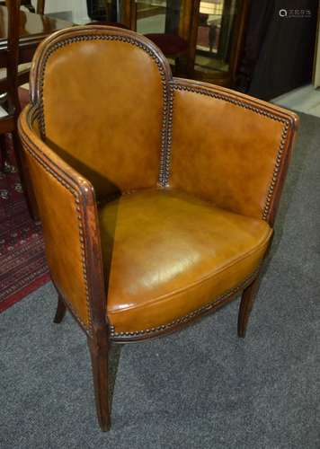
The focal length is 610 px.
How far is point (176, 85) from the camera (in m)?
1.657
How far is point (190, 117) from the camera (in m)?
1.664
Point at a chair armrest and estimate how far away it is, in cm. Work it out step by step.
Position in the image: (66, 224)
Opposite edges: (30, 106), (96, 325)
Size in the image = √((96 - 30)² + (325 - 106)²) = 229 px
Physical size ≈ 48.1 cm
Distance from the camera = focal length × physical size / size in the image = 610 × 48.1 / 229 = 128.1 cm
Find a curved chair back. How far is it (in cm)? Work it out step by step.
Position in the image: (103, 105)
Opposite edges: (76, 28), (134, 188)
Size in the image = √((134 - 76)² + (188 - 28)²) = 170 px
Physical size ≈ 43.9 cm
Distance from the camera = focal length × physical size / size in the image = 610 × 43.9 / 170 = 157.5 cm
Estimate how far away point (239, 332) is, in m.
1.828
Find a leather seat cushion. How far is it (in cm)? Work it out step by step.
Position in the image: (173, 255)
Opposite edges: (106, 275), (270, 228)
Size in the image = √((270 - 106)² + (275 - 228)²) = 171 px
Physical size ≈ 40.9 cm
Distance from the camera = focal length × physical size / size in the image = 610 × 40.9 / 171 = 145.9 cm
